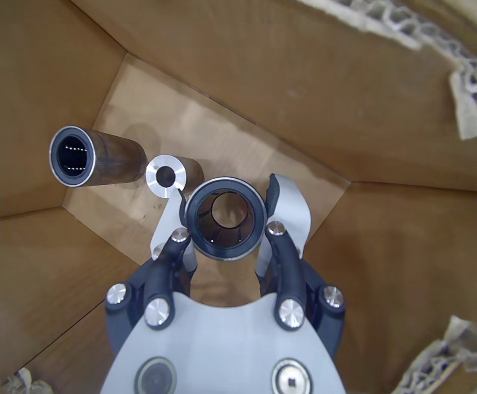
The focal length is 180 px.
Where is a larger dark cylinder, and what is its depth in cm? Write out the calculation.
Position in the image: (73, 155)
Opposite edges: (98, 131), (98, 184)
Span in pixels = 184 - 131 = 53 px
Physical span ≈ 4.6 cm
Distance from the camera = focal length × physical span / span in pixels = 180 × 4.6 / 53 = 15.6 cm
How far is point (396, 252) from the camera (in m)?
0.09
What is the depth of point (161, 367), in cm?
4.5
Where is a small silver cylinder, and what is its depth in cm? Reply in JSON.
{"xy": [166, 174], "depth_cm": 15.9}
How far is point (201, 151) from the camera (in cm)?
19.4
